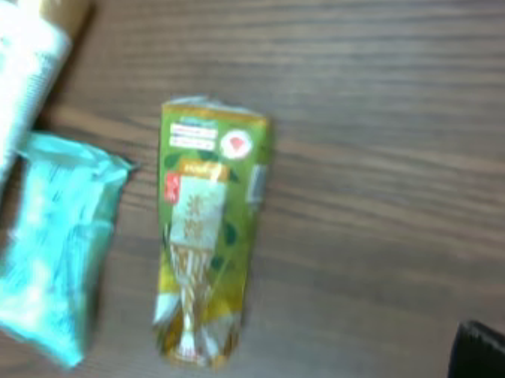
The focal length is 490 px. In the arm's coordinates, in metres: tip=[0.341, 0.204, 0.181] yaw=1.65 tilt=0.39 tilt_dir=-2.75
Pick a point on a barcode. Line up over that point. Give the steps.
Barcode: pixel (256, 187)
Spot straight below the gripper: (254, 218)
Gap right in the image ≈ 0.000 m
Gap up in the image ≈ 0.017 m
Image right, in the arm's axes = (cos(yaw), sin(yaw)) = (cos(1.65), sin(1.65)) = (-0.079, 0.997)
Image up, in the arm's axes = (-sin(yaw), cos(yaw)) = (-0.997, -0.079)
Move = gap right · image right + gap up · image up = 0.000 · (-0.079, 0.997) + 0.017 · (-0.997, -0.079) = (-0.017, -0.001) m
New position = tip + move = (0.341, 0.204) + (-0.017, -0.001) = (0.324, 0.203) m
Distance to move = √((-0.017)² + (-0.001)²) = 0.017 m
Lined up before the move (within 0.02 m)? 0.017 < 0.02, so yes
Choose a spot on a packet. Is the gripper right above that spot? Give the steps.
Packet: pixel (215, 135)
Spot straight below the gripper: (254, 218)
Gap right in the image ≈ -0.019 m
Gap up in the image ≈ 0.044 m
Image right, in the arm's axes = (cos(yaw), sin(yaw)) = (cos(1.65), sin(1.65)) = (-0.079, 0.997)
Image up, in the arm's axes = (-sin(yaw), cos(yaw)) = (-0.997, -0.079)
Move = gap right · image right + gap up · image up = -0.019 · (-0.079, 0.997) + 0.044 · (-0.997, -0.079) = (-0.042, -0.022) m
New position = tip + move = (0.341, 0.204) + (-0.042, -0.022) = (0.299, 0.182) m
Distance to move = √((-0.042)² + (-0.022)²) = 0.047 m
Lined up (within 0.02 m)? 0.047 ≥ 0.02, so no
